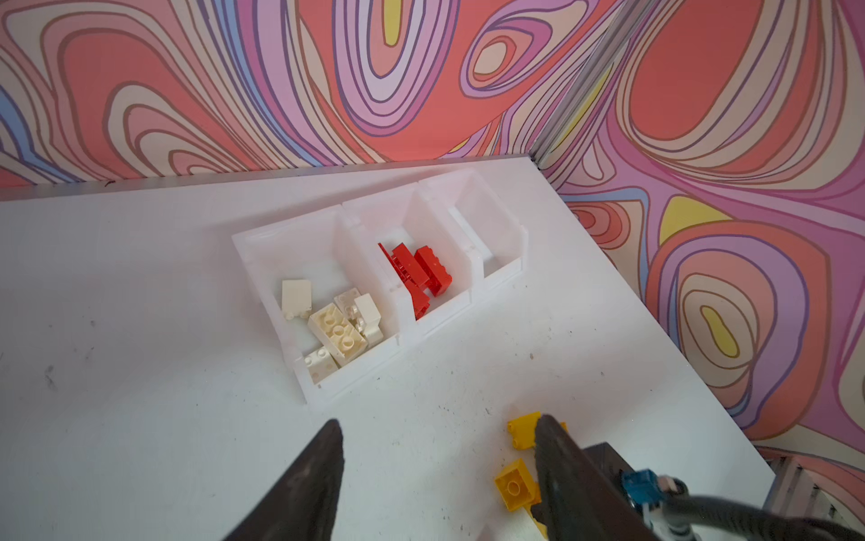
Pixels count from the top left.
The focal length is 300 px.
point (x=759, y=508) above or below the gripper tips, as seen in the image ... Below
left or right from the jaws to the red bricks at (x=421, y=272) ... Left
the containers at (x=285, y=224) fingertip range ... 30.7 cm
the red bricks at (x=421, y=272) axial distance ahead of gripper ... 30.4 cm
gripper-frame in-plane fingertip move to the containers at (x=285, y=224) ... 16.2 cm left; 2.4 cm down
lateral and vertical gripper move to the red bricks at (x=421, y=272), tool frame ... 1.4 cm left; 10.4 cm down
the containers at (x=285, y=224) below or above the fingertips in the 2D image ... Above
